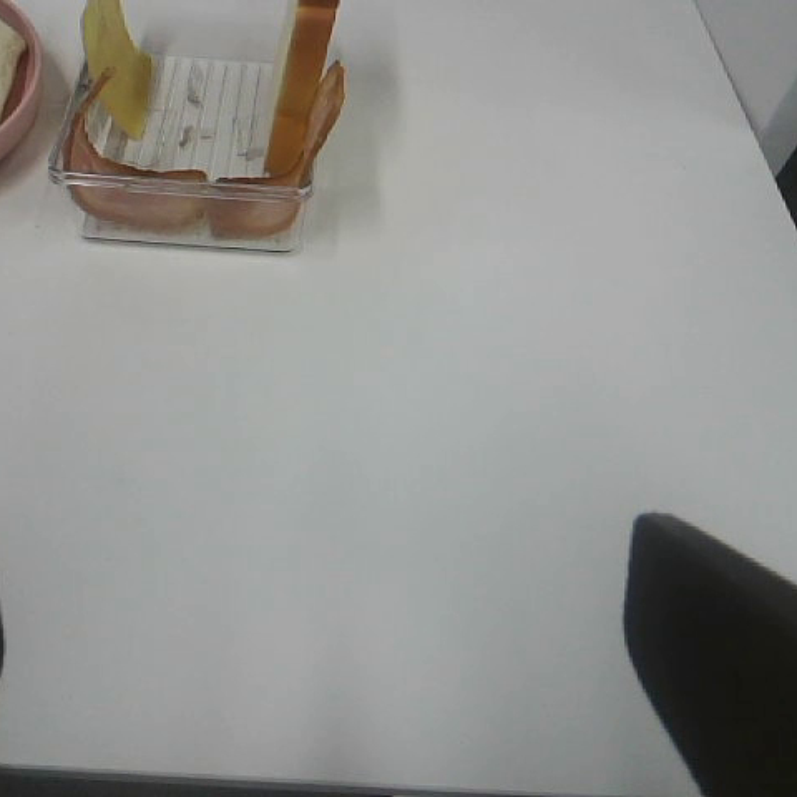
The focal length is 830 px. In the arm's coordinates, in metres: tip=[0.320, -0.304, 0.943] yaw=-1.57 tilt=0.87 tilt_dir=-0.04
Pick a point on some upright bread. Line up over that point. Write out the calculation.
Upright bread: at (304, 58)
Going straight down, the gripper lands at: (257, 734)
Error right in the picture ≈ 0.018 m
Error up in the picture ≈ 0.307 m
Picture right, in the arm's axes = (cos(yaw), sin(yaw)) = (cos(-1.57), sin(-1.57)) = (0.001, -1.000)
Picture up, in the arm's axes = (-sin(yaw), cos(yaw)) = (1.000, 0.001)
Move = error right * picture right + error up * picture up = 0.018 * (0.001, -1.000) + 0.307 * (1.000, 0.001) = (0.307, -0.018) m
New position = tip + move = (0.320, -0.304) + (0.307, -0.018) = (0.627, -0.322) m
Length of the move = sqrt(0.307^2 + (-0.018)^2) = 0.308 m
Lined up to begin with (within 0.02 m)? 0.308 >= 0.02, so no
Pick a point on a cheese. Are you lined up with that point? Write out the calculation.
Cheese: at (118, 73)
Going straight down, the gripper lands at: (257, 734)
Error right in the picture ≈ -0.086 m
Error up in the picture ≈ 0.357 m
Picture right, in the arm's axes = (cos(yaw), sin(yaw)) = (cos(-1.57), sin(-1.57)) = (0.001, -1.000)
Picture up, in the arm's axes = (-sin(yaw), cos(yaw)) = (1.000, 0.001)
Move = error right * picture right + error up * picture up = -0.086 * (0.001, -1.000) + 0.357 * (1.000, 0.001) = (0.357, 0.086) m
New position = tip + move = (0.320, -0.304) + (0.357, 0.086) = (0.677, -0.218) m
Length of the move = sqrt(0.357^2 + 0.086^2) = 0.367 m
Lined up (within 0.02 m)? 0.367 >= 0.02, so no
